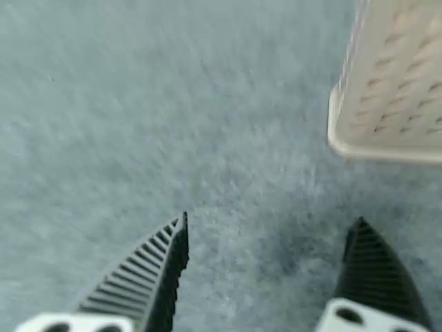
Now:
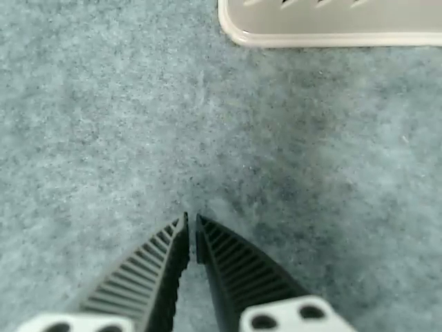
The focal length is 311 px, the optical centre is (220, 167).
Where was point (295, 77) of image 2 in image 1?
[380, 178]
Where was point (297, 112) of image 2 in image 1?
[381, 201]
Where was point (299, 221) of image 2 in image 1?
hidden
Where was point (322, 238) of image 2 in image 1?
hidden
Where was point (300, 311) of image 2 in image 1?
on the gripper
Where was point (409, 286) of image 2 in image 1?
out of view
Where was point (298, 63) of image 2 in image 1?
[382, 169]
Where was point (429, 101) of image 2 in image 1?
out of view
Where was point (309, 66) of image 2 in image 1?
[390, 172]
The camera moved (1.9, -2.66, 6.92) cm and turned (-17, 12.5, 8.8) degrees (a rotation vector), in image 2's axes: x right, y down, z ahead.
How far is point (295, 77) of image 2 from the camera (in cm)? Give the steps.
Match in image 1: (380, 178)
Lens distortion: small
With the camera's turn undone = (380, 178) rotated by (17, -12.5, -8.8) degrees = (299, 68)
Parallax in y = 68 - 77 = -9 px, too small to triangulate
Estimated depth ≈ 13.6 cm
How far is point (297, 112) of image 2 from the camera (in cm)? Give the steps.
Match in image 1: (381, 201)
Lens distortion: small
With the camera's turn undone = (381, 201) rotated by (17, -12.5, -8.8) degrees = (301, 90)
Parallax in y = 90 - 112 = -22 px
Pixels from centre = 90 - 167 = -77 px
Depth = (focal length · move down - pixels from centre · move ahead) / parallax = (311 · (-2.66) - (-77) · 6.92) / (-22) = (-827.26 - (-532.84)) / (-22) = -294.42 / (-22) = 13.4 cm
